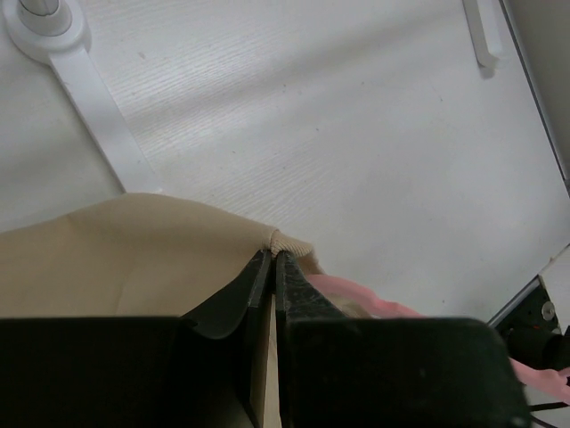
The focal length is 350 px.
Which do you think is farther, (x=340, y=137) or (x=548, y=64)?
(x=548, y=64)

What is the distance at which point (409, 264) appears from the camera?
1.448 ft

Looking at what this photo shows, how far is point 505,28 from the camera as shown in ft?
1.685

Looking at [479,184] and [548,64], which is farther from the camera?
[548,64]

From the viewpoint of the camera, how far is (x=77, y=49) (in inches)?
11.26

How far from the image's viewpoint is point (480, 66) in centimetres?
49.5

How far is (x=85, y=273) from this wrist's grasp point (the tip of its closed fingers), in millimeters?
218

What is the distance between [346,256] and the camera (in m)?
0.407

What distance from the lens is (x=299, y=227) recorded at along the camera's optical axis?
1.260 ft

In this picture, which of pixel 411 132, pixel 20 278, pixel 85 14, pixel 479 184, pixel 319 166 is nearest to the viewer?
pixel 20 278

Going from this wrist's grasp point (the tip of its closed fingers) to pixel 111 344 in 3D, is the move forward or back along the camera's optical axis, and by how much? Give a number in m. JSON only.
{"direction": "back", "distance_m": 0.117}

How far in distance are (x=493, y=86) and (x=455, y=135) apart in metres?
0.112

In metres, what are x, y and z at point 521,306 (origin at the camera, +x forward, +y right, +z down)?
(0.514, 0.348, 0.130)

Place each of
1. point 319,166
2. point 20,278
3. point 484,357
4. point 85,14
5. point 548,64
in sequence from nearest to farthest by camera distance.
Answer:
point 484,357 < point 20,278 < point 85,14 < point 319,166 < point 548,64

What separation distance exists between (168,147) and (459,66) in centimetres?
40.7

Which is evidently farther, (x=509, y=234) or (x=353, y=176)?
(x=509, y=234)

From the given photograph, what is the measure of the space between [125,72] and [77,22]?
0.163 ft

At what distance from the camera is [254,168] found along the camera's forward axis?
0.364 m

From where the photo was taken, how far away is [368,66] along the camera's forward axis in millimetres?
421

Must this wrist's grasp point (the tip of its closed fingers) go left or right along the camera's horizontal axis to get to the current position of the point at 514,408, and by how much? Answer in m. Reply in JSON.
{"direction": "right", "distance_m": 0.025}

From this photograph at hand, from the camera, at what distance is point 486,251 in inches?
19.48

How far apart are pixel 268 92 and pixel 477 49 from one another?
0.326 m

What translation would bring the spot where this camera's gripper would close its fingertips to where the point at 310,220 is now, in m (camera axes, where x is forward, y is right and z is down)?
(0.239, 0.031, -0.014)

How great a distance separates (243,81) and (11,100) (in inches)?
7.98

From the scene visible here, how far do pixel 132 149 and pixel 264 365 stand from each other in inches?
10.01

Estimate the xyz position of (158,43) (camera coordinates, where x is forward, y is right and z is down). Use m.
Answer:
(0.329, -0.123, -0.167)

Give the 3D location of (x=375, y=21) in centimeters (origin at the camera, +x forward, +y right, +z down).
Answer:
(42.5, 10.8, -24.3)
